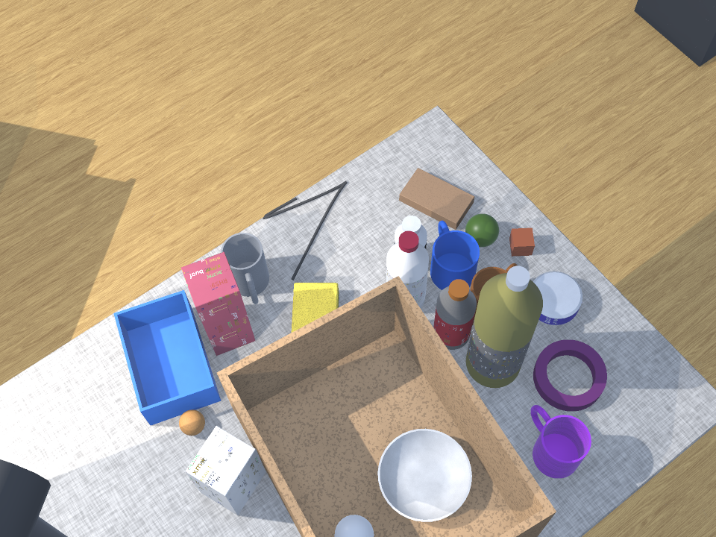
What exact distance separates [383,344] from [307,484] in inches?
10.03

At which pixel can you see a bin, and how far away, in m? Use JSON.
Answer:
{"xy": [166, 358], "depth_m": 1.515}

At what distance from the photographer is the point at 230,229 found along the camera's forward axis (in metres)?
2.518

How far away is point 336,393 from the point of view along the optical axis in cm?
148.2

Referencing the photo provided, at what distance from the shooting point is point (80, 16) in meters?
2.867

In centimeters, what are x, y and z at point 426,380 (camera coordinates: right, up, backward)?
(10.8, -17.8, -148.8)

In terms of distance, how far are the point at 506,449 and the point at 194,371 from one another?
1.731 feet

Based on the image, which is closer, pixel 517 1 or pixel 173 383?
pixel 173 383

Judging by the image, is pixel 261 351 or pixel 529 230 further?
pixel 529 230

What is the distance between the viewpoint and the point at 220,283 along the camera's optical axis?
136.3cm

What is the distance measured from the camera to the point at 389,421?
57.43 inches

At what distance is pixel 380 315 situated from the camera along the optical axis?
1.441 m

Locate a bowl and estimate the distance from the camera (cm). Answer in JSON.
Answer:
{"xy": [424, 475], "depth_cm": 141.6}

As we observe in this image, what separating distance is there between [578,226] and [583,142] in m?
0.272

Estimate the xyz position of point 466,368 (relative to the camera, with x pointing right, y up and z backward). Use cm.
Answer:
(17.4, -15.9, -149.9)

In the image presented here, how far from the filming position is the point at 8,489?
0.801 metres

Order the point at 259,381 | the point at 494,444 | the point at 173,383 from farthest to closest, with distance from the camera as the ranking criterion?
the point at 173,383 → the point at 259,381 → the point at 494,444

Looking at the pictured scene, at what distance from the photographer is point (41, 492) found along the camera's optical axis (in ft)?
2.730

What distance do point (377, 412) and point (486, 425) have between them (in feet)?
0.752
